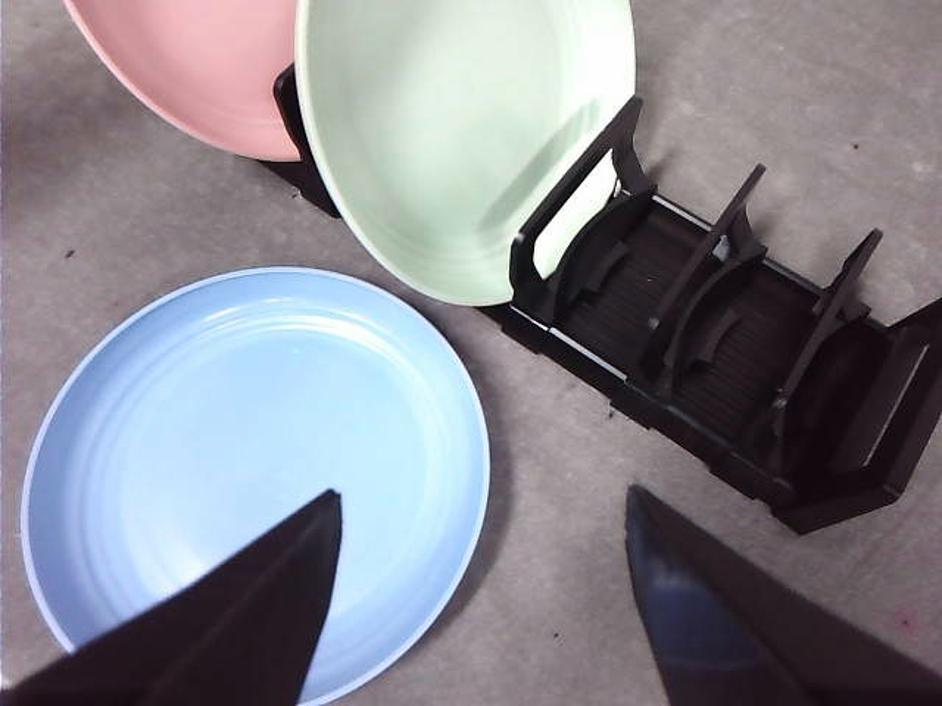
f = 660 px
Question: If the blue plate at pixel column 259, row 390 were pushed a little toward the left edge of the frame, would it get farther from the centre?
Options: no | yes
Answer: yes

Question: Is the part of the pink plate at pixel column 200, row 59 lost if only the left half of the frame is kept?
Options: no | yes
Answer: no

